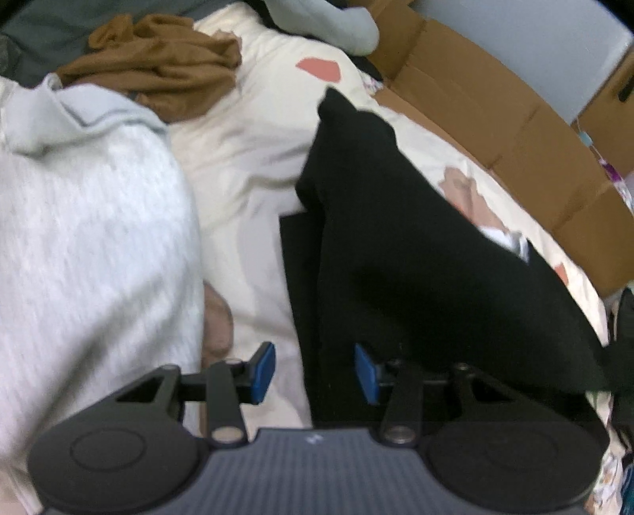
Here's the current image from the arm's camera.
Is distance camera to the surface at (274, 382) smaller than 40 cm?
Yes
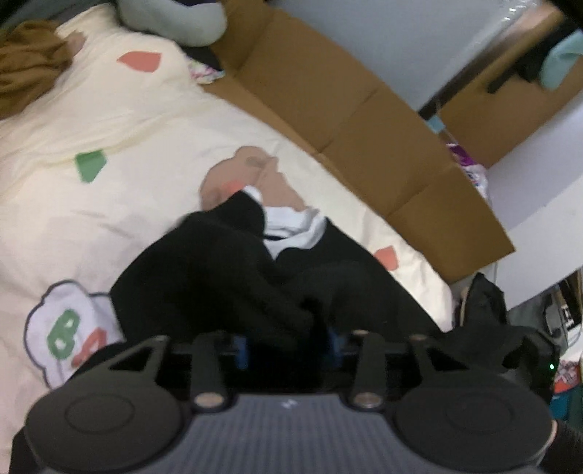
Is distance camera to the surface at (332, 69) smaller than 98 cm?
Yes
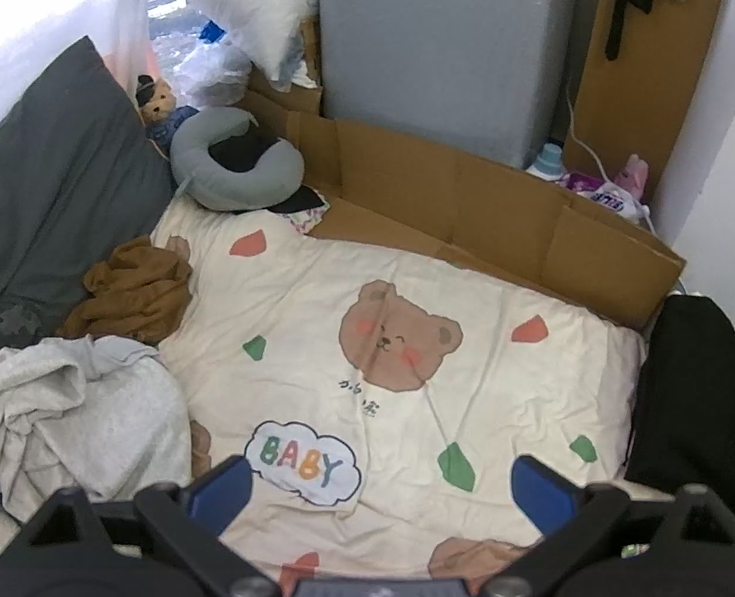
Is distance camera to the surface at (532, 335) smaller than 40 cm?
No
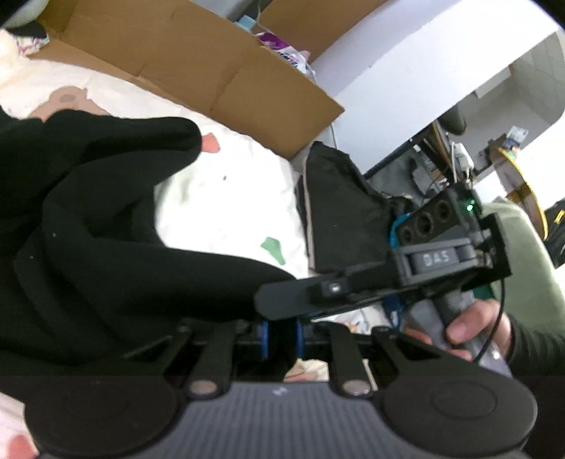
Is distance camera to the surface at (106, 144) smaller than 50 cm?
Yes
